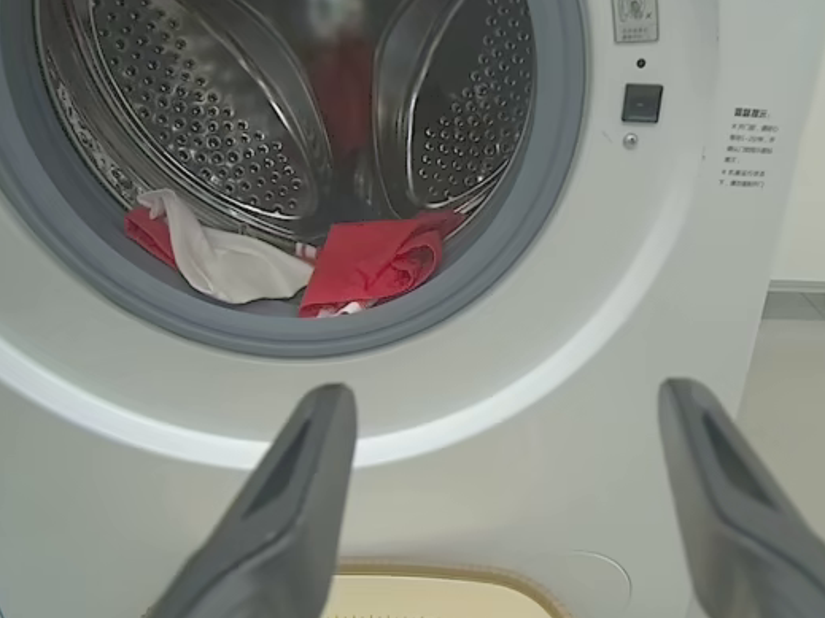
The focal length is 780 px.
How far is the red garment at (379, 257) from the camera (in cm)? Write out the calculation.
Physical size ≈ 5.4 cm
Edges: (372, 223), (388, 299)
Size in pixels = √((388 - 372)² + (299 - 223)²) = 78 px
Depth = focal length · physical size / size in pixels = 780 · 5.4 / 78 = 54.0 cm
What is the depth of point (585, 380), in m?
0.55
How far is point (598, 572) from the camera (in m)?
0.64
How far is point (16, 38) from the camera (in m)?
0.42
